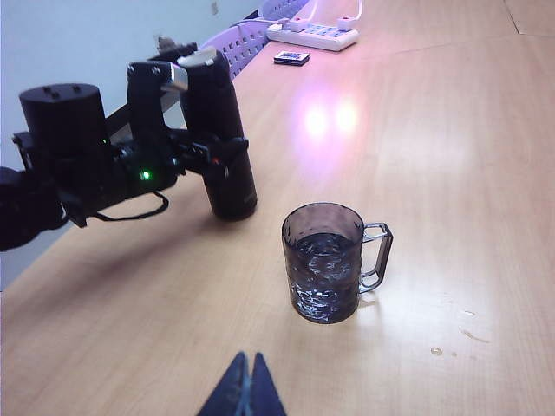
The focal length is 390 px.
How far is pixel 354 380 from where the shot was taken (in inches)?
13.65

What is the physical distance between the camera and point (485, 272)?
429mm

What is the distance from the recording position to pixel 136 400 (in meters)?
0.351

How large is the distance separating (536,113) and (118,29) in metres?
2.609

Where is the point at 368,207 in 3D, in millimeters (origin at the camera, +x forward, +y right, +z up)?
(539, 117, 0)

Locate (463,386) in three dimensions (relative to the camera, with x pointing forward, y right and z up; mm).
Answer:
(334, 152, -151)

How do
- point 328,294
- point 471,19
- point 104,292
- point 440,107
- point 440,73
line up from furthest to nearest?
1. point 471,19
2. point 440,73
3. point 440,107
4. point 104,292
5. point 328,294

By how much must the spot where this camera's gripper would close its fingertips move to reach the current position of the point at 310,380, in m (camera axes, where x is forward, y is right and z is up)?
(0.240, 0.034, -0.108)

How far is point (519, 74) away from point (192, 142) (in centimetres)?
76.9

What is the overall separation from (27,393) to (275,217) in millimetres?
328

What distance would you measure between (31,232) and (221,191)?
0.214 metres

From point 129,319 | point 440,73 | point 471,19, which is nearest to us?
point 129,319

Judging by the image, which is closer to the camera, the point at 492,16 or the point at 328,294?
the point at 328,294

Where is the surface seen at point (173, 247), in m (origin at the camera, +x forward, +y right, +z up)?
(0.510, -0.142, -0.051)

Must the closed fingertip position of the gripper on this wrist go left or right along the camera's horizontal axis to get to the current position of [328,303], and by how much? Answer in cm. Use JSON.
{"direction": "right", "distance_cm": 5.3}

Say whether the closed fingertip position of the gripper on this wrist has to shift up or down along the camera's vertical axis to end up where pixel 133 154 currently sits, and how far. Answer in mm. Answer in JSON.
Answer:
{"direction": "up", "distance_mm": 99}

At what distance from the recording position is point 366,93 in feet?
2.792

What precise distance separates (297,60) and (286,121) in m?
0.342

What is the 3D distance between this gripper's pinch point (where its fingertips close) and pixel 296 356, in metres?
0.277

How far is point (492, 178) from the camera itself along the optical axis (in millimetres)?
564

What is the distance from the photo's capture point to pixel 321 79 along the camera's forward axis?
3.096 ft

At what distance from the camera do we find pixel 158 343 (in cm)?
39.6

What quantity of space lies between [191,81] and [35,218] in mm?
204

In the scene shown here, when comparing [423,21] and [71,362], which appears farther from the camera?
[423,21]

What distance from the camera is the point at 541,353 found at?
0.350 meters

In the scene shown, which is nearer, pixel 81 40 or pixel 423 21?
pixel 423 21

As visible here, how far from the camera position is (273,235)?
511 millimetres
